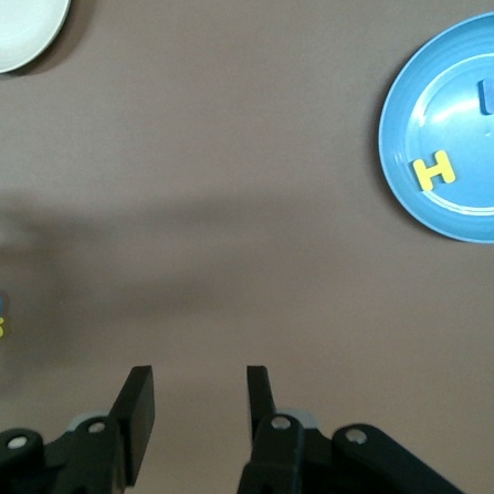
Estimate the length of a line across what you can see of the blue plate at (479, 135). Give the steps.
True size ≈ 19.4 cm
Edge pixels: (478, 17), (478, 241)
Apparent size = 241 − 17 = 224 px
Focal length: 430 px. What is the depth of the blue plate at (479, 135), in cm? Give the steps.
Depth = focal length × true size ÷ apparent size = 430 × 19.4 ÷ 224 = 37.2 cm
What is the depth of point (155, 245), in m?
0.475
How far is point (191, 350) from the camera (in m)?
0.489
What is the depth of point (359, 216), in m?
0.426
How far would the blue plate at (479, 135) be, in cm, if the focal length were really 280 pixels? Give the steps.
Depth = focal length × true size ÷ apparent size = 280 × 19.4 ÷ 224 = 24.2 cm
